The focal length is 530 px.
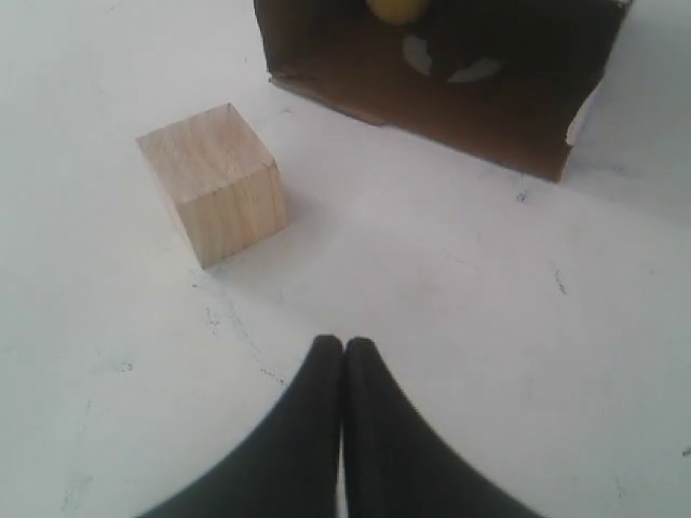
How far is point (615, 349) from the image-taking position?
0.295 metres

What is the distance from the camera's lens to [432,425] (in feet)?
0.890

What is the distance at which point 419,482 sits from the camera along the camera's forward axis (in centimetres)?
6.6

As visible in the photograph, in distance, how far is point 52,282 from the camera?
32.8cm

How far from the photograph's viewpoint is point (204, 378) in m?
0.289

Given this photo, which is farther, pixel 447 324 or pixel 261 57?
pixel 261 57

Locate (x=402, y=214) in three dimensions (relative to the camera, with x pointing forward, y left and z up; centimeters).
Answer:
(35.6, -3.9, 1.4)

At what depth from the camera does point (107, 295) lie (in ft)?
1.055

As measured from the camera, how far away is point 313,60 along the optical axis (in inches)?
17.69

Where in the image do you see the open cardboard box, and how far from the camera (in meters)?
(492, 124), 0.399 meters

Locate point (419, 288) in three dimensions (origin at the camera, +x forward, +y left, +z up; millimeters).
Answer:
(320, -45, -32)

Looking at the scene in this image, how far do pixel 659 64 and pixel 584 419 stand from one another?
12.87 inches

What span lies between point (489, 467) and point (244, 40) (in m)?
0.397

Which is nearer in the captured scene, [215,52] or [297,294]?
[297,294]

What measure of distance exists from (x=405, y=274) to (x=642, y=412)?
0.143 metres

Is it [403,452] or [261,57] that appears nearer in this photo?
[403,452]

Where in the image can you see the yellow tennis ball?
(395, 10)

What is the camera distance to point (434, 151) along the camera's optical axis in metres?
0.391

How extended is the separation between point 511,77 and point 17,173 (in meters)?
0.381
